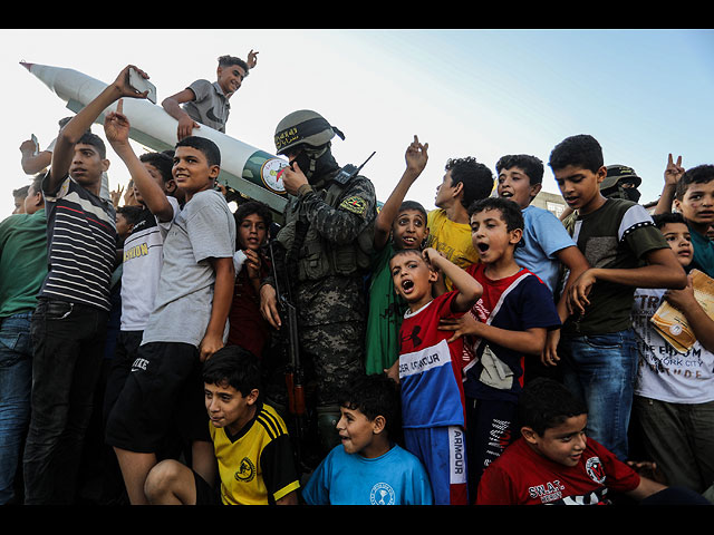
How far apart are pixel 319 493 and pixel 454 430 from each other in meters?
0.88

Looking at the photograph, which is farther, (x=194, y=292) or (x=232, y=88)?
(x=232, y=88)

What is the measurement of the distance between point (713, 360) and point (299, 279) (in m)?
2.76

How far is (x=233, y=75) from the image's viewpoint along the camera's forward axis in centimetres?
535

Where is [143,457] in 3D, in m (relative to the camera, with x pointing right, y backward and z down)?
(-1.10, -2.11, 0.98)

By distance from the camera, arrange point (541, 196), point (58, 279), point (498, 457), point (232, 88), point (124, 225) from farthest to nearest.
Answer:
point (541, 196) > point (232, 88) > point (124, 225) > point (58, 279) > point (498, 457)

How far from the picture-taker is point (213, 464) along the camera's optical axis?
2385mm

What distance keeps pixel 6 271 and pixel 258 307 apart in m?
1.87

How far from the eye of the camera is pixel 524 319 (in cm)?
220

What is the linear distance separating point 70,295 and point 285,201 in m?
2.94

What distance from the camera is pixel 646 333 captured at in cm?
266

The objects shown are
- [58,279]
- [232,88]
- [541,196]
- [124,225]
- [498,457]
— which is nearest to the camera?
[498,457]

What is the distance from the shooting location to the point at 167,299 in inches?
89.0

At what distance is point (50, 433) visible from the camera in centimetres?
239

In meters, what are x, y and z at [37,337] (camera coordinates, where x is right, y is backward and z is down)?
(-1.88, -2.39, 0.41)

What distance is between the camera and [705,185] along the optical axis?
300cm

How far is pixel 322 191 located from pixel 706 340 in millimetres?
2708

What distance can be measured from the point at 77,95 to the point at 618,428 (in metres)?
7.94

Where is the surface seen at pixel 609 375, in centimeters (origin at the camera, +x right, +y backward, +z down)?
(145, -234, 62)

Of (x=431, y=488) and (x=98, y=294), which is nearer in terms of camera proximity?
(x=431, y=488)

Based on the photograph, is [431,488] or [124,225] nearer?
[431,488]

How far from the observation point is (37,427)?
93.4 inches

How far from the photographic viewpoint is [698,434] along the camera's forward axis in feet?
8.00
